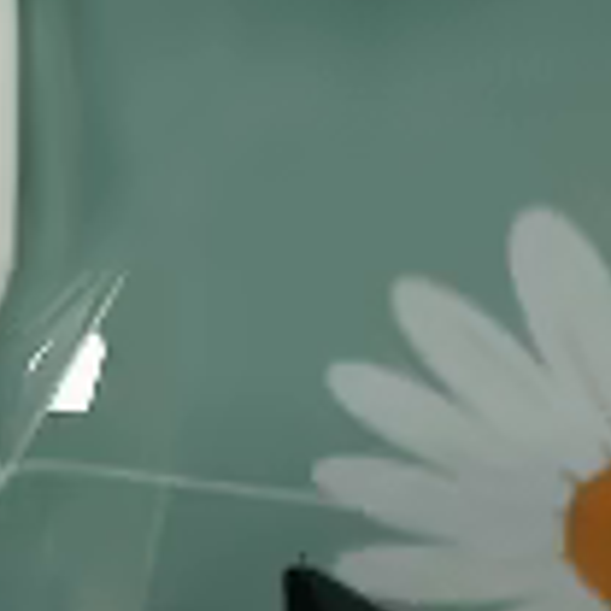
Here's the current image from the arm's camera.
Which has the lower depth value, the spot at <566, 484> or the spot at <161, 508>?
The spot at <566, 484>.

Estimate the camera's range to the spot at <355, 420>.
Approximately 0.225m.

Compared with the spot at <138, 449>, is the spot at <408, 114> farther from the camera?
No.

